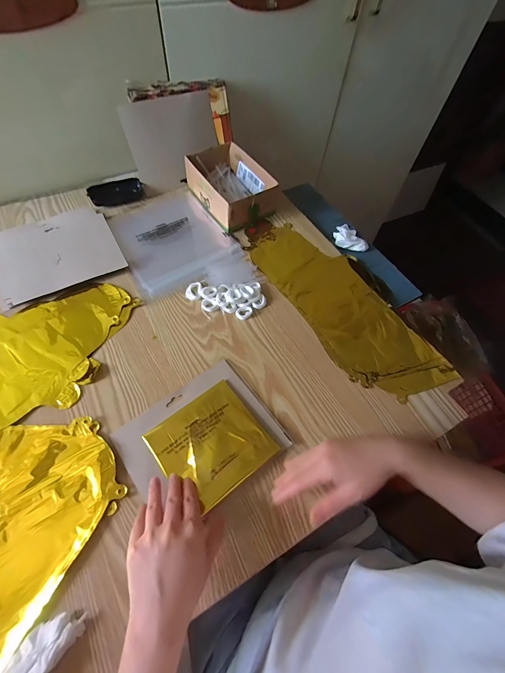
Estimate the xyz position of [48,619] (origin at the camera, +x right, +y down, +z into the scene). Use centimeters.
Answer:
(-21.6, 29.9, 32.1)

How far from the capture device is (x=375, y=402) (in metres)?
0.468

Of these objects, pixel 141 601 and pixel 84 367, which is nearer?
pixel 141 601

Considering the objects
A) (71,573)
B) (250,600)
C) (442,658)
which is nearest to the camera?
(442,658)

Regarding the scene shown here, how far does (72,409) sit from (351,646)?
41.3 cm

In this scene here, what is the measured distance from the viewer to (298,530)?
0.376m

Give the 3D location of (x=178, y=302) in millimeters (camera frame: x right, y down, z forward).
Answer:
(-133, -61, 542)

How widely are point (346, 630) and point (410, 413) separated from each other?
1.012 ft

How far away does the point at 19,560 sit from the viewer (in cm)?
34.5

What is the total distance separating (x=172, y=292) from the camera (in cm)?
55.2

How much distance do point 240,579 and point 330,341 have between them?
1.155ft

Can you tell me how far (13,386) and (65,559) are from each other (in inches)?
9.81

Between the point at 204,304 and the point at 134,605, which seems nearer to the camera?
the point at 134,605

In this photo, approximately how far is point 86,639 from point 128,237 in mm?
601

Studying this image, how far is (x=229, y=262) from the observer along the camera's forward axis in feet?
1.956

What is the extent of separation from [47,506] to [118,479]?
0.281 feet

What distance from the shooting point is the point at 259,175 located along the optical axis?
652mm

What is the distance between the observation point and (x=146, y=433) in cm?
41.7

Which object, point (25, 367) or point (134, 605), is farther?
point (25, 367)

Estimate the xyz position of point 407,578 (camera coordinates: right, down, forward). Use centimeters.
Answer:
(12.3, 19.2, 24.0)

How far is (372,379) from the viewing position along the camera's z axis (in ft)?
1.590

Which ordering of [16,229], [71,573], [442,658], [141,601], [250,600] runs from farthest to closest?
[16,229] → [250,600] → [71,573] → [141,601] → [442,658]

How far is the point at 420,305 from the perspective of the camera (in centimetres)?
89.8
